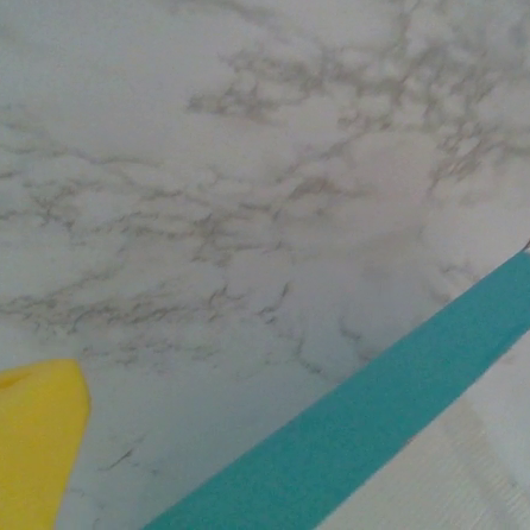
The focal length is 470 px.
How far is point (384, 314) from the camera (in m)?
0.32
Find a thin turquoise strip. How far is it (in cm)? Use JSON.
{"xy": [302, 471], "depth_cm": 12.7}
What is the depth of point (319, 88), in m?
0.37
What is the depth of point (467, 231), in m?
0.38
